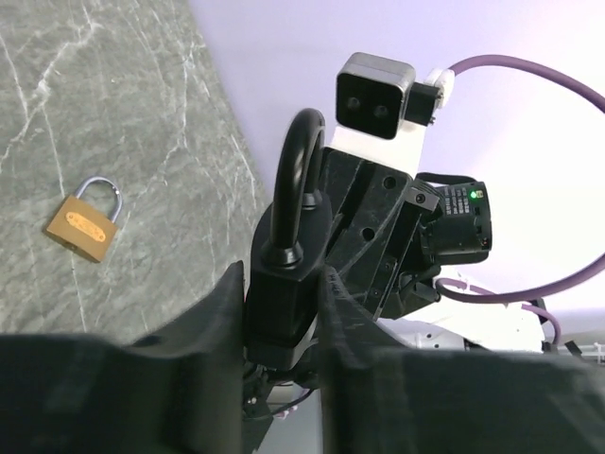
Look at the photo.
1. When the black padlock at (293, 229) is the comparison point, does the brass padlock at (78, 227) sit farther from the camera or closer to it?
farther
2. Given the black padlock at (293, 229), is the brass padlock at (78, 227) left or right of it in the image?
left
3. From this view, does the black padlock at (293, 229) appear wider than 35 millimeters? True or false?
false
